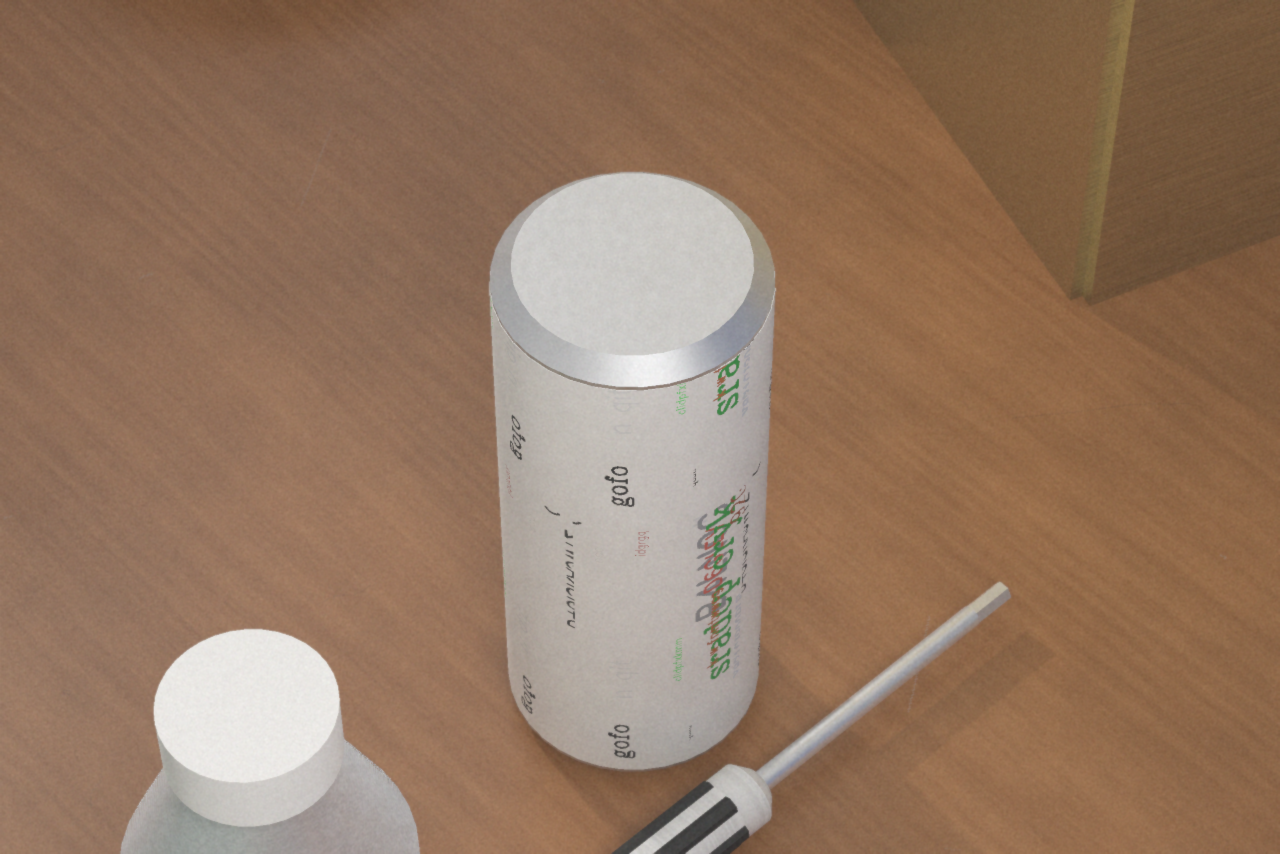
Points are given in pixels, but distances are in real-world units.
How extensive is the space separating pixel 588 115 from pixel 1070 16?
140mm

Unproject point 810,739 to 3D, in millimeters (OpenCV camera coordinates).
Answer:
(35, 65, 755)

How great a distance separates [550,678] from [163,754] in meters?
0.163

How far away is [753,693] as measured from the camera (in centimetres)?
76.7

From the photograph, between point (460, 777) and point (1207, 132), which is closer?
point (460, 777)

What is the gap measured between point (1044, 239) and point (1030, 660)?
0.114 metres

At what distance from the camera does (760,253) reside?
0.676m

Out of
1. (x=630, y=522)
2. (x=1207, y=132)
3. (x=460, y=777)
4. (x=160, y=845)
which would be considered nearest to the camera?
(x=160, y=845)

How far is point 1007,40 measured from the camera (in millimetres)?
825

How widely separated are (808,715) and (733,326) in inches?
5.29

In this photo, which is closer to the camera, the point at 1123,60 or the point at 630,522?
the point at 630,522

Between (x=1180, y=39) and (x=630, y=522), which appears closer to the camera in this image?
(x=630, y=522)

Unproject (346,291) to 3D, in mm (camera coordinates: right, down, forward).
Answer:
(-68, -31, 845)

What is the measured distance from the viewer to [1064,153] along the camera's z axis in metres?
0.817

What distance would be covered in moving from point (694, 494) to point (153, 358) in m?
0.191

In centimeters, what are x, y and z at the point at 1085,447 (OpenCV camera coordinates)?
(10.0, 0.5, 81.6)

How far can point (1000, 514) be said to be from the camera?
31.66 inches

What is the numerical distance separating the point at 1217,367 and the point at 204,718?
322 mm

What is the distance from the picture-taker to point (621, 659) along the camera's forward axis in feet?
2.380

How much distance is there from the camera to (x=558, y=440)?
67.7 cm

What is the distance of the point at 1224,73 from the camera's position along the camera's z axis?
79.9cm

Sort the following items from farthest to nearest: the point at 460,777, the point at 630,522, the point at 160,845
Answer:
the point at 460,777
the point at 630,522
the point at 160,845

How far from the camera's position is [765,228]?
857mm
